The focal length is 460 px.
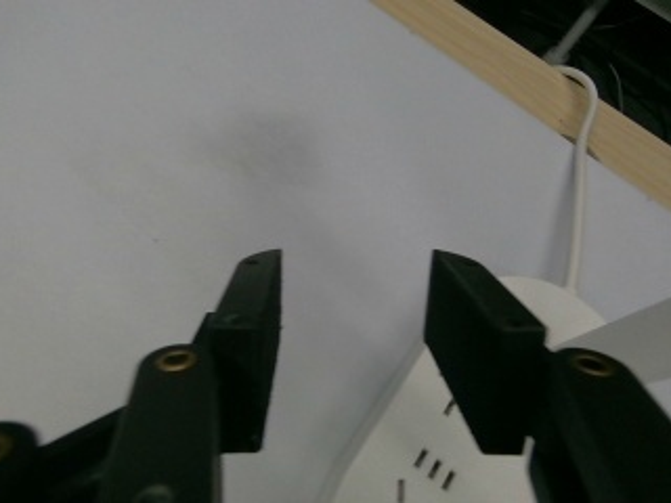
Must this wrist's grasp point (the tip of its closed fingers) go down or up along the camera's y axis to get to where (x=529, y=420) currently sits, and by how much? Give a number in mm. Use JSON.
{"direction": "down", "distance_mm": 21}

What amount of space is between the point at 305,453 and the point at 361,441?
29mm

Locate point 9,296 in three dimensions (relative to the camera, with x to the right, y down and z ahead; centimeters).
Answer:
(-14.9, 2.1, 19.8)

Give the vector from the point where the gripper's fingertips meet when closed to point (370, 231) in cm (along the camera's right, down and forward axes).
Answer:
(1.6, -1.8, 14.2)

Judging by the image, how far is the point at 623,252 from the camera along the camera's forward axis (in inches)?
11.25

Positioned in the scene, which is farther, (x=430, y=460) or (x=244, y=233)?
(x=244, y=233)

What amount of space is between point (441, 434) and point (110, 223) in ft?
0.601

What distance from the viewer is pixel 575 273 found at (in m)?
0.264

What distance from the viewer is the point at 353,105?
29.5 centimetres

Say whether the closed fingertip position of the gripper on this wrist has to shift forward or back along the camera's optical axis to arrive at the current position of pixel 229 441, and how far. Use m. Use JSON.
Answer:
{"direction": "back", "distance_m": 0.039}

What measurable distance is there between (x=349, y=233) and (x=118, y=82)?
0.544ft

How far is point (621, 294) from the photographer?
0.271 metres

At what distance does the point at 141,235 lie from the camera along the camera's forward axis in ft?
0.736

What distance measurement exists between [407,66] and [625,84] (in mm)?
2113

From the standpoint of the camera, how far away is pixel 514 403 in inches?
3.00

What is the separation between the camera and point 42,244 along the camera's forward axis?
0.695 feet

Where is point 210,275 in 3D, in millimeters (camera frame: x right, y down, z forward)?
(-62, 12, 223)

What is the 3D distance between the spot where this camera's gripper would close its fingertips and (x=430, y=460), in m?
0.104

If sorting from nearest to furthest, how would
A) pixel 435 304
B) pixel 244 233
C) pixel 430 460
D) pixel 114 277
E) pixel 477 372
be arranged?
pixel 477 372 → pixel 435 304 → pixel 430 460 → pixel 114 277 → pixel 244 233

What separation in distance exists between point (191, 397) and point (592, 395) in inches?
2.12

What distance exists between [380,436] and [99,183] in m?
0.186

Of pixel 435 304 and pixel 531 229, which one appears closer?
pixel 435 304

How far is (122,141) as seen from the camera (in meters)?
0.247

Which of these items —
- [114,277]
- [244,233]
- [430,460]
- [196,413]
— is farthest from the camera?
[244,233]

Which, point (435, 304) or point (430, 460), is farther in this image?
point (430, 460)

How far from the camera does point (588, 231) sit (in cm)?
28.8

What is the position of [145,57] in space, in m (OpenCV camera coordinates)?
(-0.119, -0.122, 0.278)
